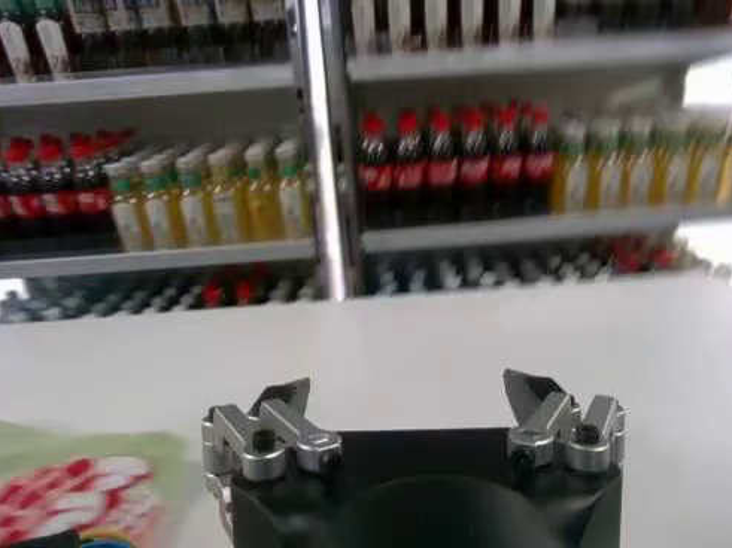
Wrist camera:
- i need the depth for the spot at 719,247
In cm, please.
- Roughly 155.5 cm from the viewpoint.
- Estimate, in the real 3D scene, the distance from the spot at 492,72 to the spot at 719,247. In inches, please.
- Just about 39.4 in.
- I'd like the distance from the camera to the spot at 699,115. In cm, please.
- Roughly 106.1 cm.
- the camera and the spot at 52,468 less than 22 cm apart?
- nope
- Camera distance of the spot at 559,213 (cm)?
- Depth: 107.8 cm.
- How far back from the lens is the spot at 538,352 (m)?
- Its depth is about 0.420 m.
